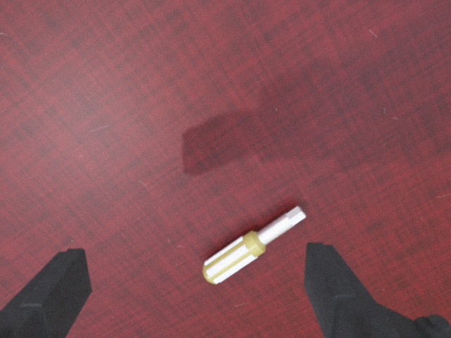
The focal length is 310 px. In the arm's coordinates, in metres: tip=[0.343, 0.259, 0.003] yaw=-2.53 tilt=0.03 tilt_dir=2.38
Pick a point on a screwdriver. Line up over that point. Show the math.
Screwdriver: pixel (248, 248)
Spot straight below the gripper: (205, 181)
Error right in the picture: about 0.027 m
Error up in the picture: about -0.042 m
Picture right, in the arm's axes = (cos(yaw), sin(yaw)) = (cos(-2.53), sin(-2.53)) = (-0.819, -0.574)
Picture up, in the arm's axes = (-sin(yaw), cos(yaw)) = (0.574, -0.819)
Move = error right * picture right + error up * picture up = 0.027 * (-0.819, -0.574) + (-0.042) * (0.574, -0.819) = (-0.046, 0.019) m
Goal = tip + move = (0.343, 0.259) + (-0.046, 0.019) = (0.297, 0.278) m
Length of the move = sqrt((-0.046)^2 + 0.019^2) = 0.050 m
Lined up before the move (within 0.02 m)? 0.050 >= 0.02, so no
